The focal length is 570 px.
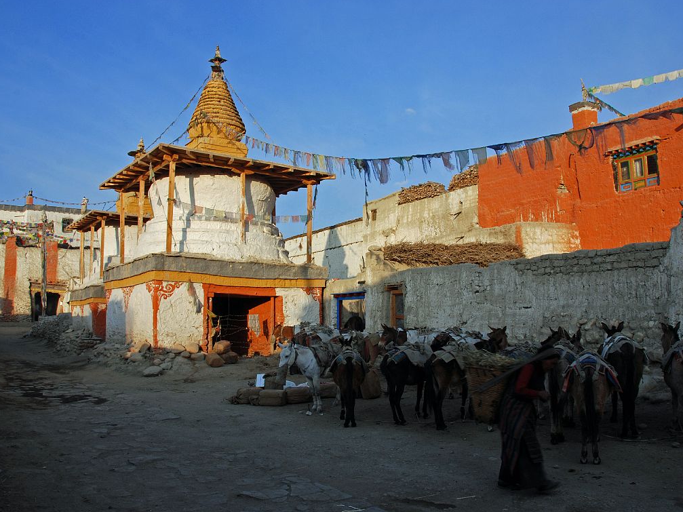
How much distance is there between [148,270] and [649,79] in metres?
15.1

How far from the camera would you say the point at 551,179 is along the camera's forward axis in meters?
22.7

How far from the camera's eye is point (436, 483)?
5.93 meters

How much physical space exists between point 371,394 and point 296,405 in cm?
164

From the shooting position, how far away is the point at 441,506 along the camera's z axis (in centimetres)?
519

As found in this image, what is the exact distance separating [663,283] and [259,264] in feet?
39.6

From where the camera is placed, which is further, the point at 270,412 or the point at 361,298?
the point at 361,298

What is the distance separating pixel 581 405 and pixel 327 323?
1432 centimetres

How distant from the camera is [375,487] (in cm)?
580

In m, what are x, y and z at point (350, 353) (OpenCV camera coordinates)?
(0.15, 1.57, 9.13)

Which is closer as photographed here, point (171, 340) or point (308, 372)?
point (308, 372)

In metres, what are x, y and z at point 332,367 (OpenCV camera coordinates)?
(-0.15, 1.83, 9.27)

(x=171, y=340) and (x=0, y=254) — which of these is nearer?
(x=171, y=340)

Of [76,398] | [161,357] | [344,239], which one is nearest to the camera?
[76,398]

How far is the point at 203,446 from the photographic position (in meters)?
7.60

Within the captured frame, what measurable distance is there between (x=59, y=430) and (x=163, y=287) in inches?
340

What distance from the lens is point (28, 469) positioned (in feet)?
20.2

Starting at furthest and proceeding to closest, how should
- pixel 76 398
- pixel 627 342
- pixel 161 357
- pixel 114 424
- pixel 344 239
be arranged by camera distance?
pixel 344 239 > pixel 161 357 > pixel 76 398 > pixel 114 424 > pixel 627 342

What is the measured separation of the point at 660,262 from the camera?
1070cm

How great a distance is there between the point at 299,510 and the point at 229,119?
18.5 metres

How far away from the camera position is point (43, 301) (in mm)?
37631

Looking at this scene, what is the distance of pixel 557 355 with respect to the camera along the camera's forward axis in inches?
221

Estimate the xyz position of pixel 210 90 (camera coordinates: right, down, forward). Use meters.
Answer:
(-5.10, -6.45, 21.92)
